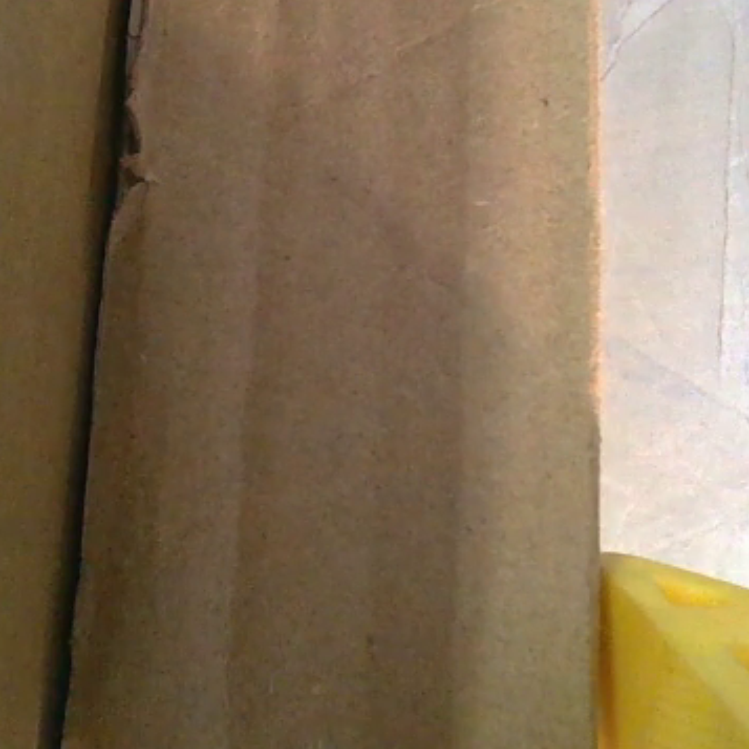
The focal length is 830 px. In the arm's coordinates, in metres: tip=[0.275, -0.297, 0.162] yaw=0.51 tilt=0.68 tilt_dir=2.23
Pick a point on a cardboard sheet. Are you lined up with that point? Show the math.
Cardboard sheet: pixel (336, 596)
Spot straight below the gripper: (316, 601)
Offset right in the picture ≈ 0.004 m
Offset up in the picture ≈ 0.003 m
Picture right, in the arm's axes = (cos(yaw), sin(yaw)) = (cos(0.51), sin(0.51)) = (0.873, 0.488)
Picture up, in the arm's axes = (-sin(yaw), cos(yaw)) = (-0.488, 0.873)
Move = offset right × picture right + offset up × picture up = 0.004 × (0.873, 0.488) + 0.003 × (-0.488, 0.873) = (0.002, 0.005) m
Goal = tip + move = (0.275, -0.297) + (0.002, 0.005) = (0.277, -0.292) m
Distance to move = √(0.002² + 0.005²) = 0.005 m
Lined up (within 0.02 m)? 0.005 < 0.02, so yes
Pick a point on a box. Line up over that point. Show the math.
Box: pixel (240, 72)
Spot straight below the gripper: (316, 601)
Offset right in the picture ≈ -0.005 m
Offset up in the picture ≈ 0.054 m
Picture right, in the arm's axes = (cos(yaw), sin(yaw)) = (cos(0.51), sin(0.51)) = (0.873, 0.488)
Picture up, in the arm's axes = (-sin(yaw), cos(yaw)) = (-0.488, 0.873)
Move = offset right × picture right + offset up × picture up = -0.005 × (0.873, 0.488) + 0.054 × (-0.488, 0.873) = (-0.031, 0.045) m
Goal = tip + move = (0.275, -0.297) + (-0.031, 0.045) = (0.244, -0.252) m
Distance to move = √((-0.031)² + 0.045²) = 0.055 m
Lined up to begin with (within 0.02 m)? 0.055 ≥ 0.02, so no
